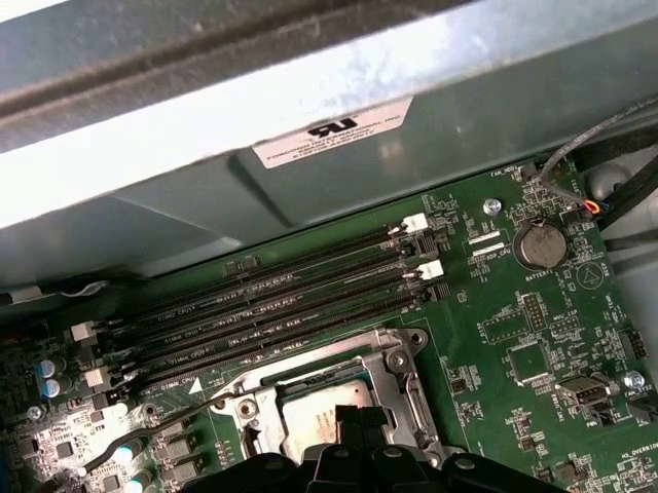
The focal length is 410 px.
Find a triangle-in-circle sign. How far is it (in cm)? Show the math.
Location: (591, 276)
Edge pixels: (576, 276), (604, 276)
Size in pixels = 604 - 576 = 28 px
Physical size ≈ 1.3 cm
Depth = focal length * physical size / size in pixels = 410 * 1.3 / 28 = 19.0 cm
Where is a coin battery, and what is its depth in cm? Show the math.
Location: (536, 243)
Edge pixels: (512, 243), (567, 243)
Size in pixels = 567 - 512 = 55 px
Physical size ≈ 2.3 cm
Depth = focal length * physical size / size in pixels = 410 * 2.3 / 55 = 17.1 cm
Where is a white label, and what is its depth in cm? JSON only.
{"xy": [331, 131], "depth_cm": 7.7}
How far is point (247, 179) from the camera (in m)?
0.088
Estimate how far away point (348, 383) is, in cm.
17.7
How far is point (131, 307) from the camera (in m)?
0.186
